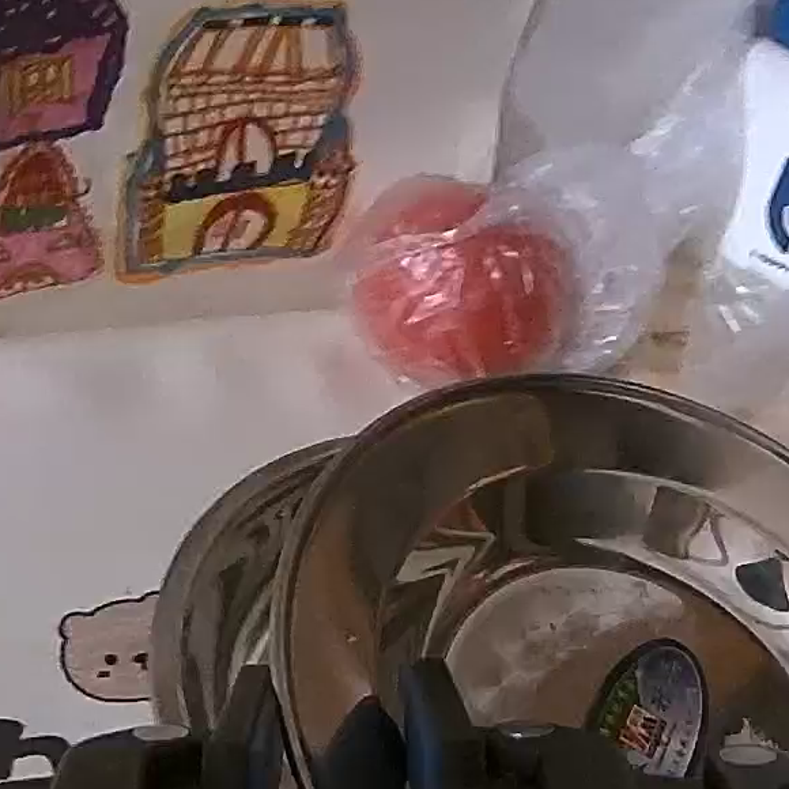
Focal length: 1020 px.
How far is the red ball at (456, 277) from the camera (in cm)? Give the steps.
Real size ≈ 7.4 cm
Edge pixels: (351, 292), (568, 263)
Size in pixels = sqrt((568 - 351)^2 + (292 - 263)^2) = 219 px
Distance = focal length * real size / size in pixels = 1020 * 7.4 / 219 = 34.5 cm
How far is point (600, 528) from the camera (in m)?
0.221
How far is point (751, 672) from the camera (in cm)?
21.0
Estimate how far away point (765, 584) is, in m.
0.220
